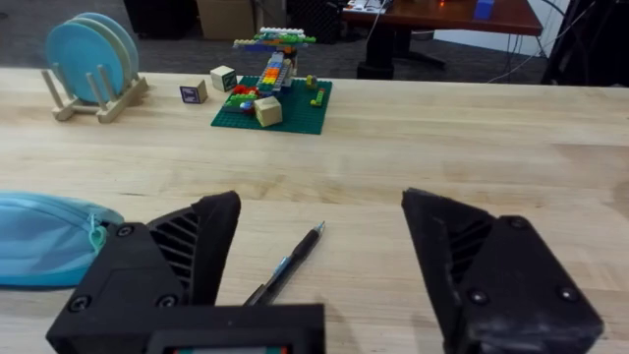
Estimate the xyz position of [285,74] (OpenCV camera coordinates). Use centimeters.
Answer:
(-4.6, -13.6, 50.0)

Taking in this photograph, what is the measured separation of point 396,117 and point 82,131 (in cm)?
45.2

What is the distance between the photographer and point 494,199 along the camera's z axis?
1.331 ft

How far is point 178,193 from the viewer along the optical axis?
0.411 metres

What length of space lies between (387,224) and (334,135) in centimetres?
17.3

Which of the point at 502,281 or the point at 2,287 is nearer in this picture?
the point at 502,281

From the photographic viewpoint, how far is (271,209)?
391 mm

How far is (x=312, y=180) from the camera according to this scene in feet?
1.405

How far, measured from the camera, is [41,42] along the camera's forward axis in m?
3.146

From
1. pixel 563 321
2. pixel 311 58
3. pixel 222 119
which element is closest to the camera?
pixel 563 321

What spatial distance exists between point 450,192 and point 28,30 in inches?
171.34

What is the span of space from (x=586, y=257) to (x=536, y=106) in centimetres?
30.3

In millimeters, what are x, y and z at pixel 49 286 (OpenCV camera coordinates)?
(-239, 102, 318)

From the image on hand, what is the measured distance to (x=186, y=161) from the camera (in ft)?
1.490

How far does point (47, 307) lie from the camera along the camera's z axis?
11.96 inches

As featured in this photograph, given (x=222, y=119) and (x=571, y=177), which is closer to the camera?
(x=571, y=177)

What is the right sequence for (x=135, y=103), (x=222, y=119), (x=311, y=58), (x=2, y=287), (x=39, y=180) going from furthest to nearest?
(x=311, y=58) > (x=135, y=103) > (x=222, y=119) > (x=39, y=180) > (x=2, y=287)

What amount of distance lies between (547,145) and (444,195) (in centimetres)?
19.4

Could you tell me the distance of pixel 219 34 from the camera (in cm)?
313.2

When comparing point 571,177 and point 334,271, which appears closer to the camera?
point 334,271

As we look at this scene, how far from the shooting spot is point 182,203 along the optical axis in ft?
1.307

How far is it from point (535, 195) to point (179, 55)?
2.996 m

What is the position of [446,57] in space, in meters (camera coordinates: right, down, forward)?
(0.969, -0.867, 2.722)
